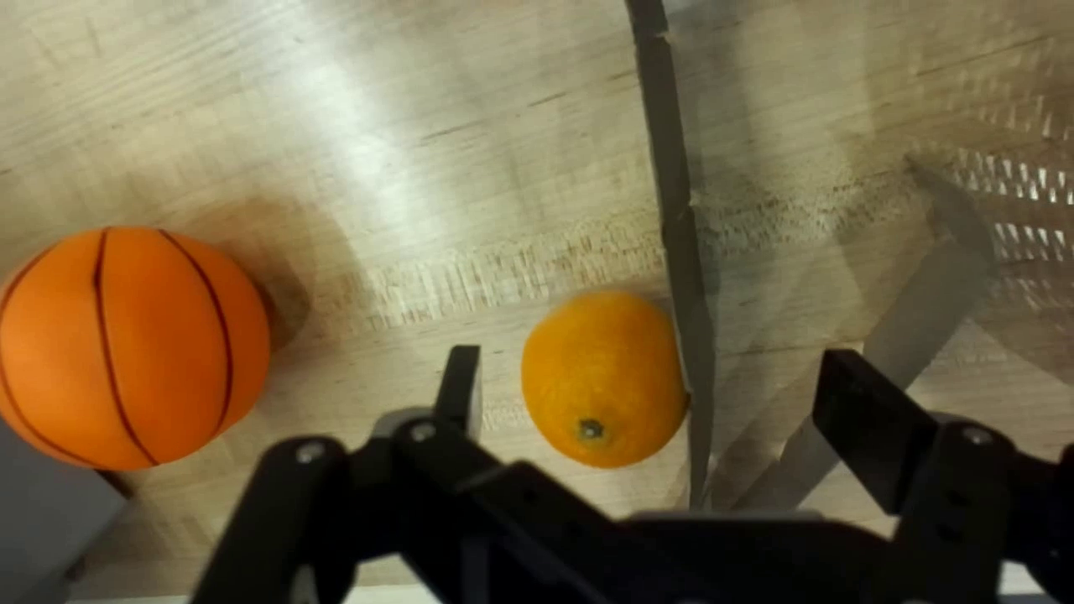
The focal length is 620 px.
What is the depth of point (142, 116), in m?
0.245
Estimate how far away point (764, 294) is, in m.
0.209
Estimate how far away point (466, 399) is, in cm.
12.6
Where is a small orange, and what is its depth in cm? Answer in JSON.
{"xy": [602, 376], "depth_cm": 17.5}
